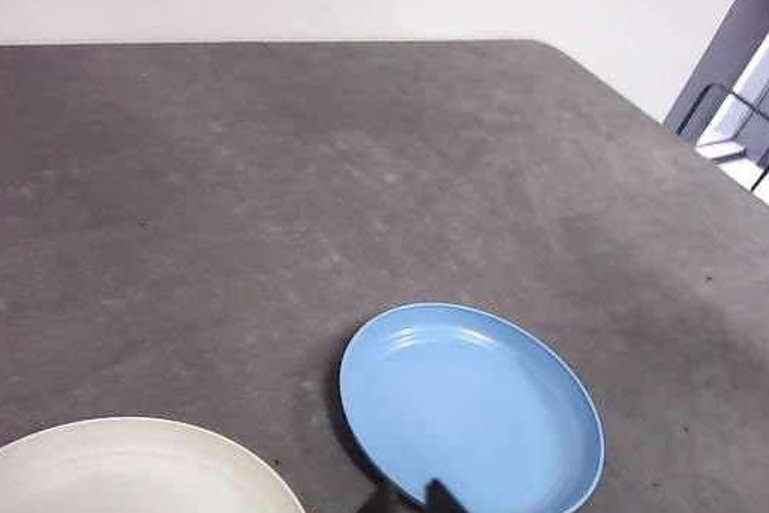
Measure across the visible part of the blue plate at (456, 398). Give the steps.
Real size ≈ 19.8 cm
Edge pixels: (340, 368), (604, 460)
Apparent size = √((604 − 340)² + (460 − 368)²) = 280 px
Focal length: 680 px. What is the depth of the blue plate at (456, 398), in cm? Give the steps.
Distance from the camera = focal length × real size ÷ apparent size = 680 × 19.8 ÷ 280 = 48.1 cm
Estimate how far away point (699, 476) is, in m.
0.545
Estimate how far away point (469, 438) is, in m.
0.490
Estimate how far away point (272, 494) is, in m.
0.407
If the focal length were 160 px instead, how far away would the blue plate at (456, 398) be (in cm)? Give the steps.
Distance from the camera = focal length × real size ÷ apparent size = 160 × 19.8 ÷ 280 = 11.3 cm
